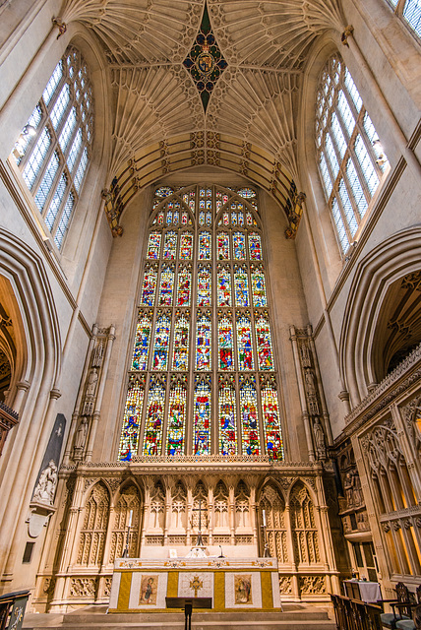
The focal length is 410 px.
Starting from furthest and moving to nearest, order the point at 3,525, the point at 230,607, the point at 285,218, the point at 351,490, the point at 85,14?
the point at 285,218 > the point at 85,14 > the point at 351,490 > the point at 3,525 > the point at 230,607

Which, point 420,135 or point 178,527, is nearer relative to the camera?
point 420,135

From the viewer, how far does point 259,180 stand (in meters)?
17.7

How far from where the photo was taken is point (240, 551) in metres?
9.50

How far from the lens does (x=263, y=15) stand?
13.7 meters

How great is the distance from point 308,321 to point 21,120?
33.3 feet

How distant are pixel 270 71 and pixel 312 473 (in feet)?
46.4

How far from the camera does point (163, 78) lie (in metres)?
15.6

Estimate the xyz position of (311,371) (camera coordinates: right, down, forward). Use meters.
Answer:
(3.13, 1.76, 12.66)

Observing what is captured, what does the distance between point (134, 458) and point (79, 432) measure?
1.74m

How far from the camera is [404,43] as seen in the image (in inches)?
336

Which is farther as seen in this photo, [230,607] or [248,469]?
[248,469]

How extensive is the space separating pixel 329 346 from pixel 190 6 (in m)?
12.4

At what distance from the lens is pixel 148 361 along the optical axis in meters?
13.8

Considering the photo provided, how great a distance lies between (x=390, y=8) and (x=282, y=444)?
37.1 feet

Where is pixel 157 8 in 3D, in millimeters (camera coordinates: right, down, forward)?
(-1771, -10309, 13703)

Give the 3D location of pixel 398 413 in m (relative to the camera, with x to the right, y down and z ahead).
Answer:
(3.38, 1.77, 7.31)

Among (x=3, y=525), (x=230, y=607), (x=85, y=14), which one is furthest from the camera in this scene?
(x=85, y=14)

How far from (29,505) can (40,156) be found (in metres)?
8.60

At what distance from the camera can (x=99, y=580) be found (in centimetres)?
955

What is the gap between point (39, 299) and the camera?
32.6 feet

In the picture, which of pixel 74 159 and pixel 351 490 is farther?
pixel 74 159

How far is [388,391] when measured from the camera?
298 inches
